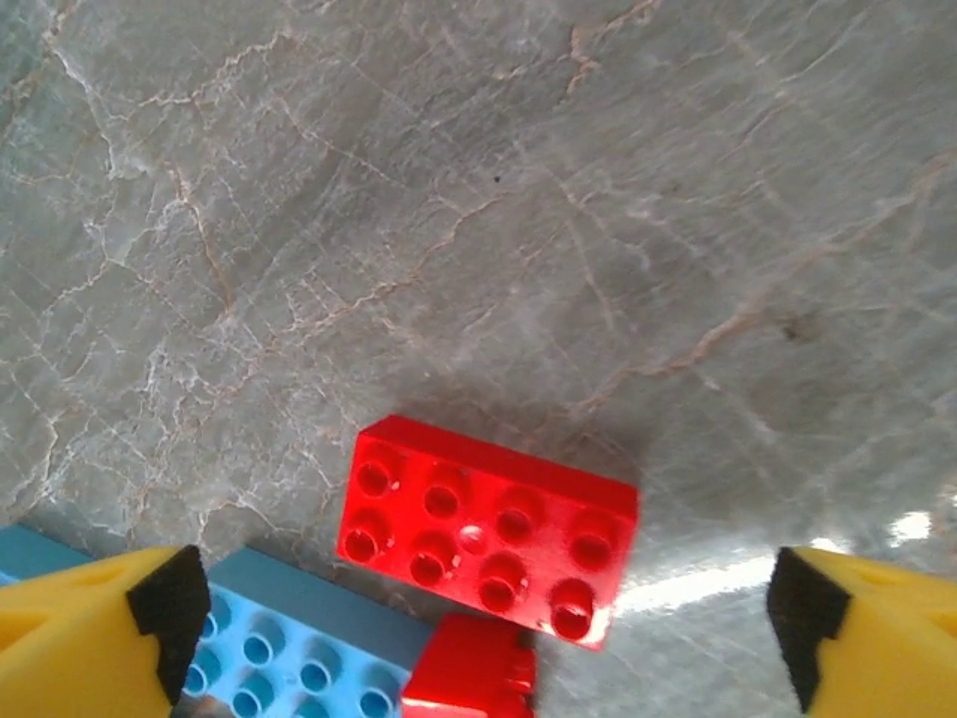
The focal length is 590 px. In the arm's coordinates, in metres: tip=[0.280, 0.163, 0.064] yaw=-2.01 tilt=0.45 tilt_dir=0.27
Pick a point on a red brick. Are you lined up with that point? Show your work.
Red brick: at (486, 528)
Where the gripper would land: (530, 504)
Error right in the image: about -0.009 m
Error up in the image: about -0.006 m
Image right, in the arm's axes = (cos(yaw), sin(yaw)) = (cos(-2.01), sin(-2.01)) = (-0.425, -0.905)
Image up, in the arm's axes = (-sin(yaw), cos(yaw)) = (0.905, -0.425)
Move = error right * image right + error up * image up = -0.009 * (-0.425, -0.905) + (-0.006) * (0.905, -0.425) = (-0.002, 0.011) m
Target = tip + move = (0.280, 0.163) + (-0.002, 0.011) = (0.278, 0.174) m
Length of the move = sqrt((-0.002)^2 + 0.011^2) = 0.011 m
Lined up (within 0.02 m)? 0.011 < 0.02, so yes
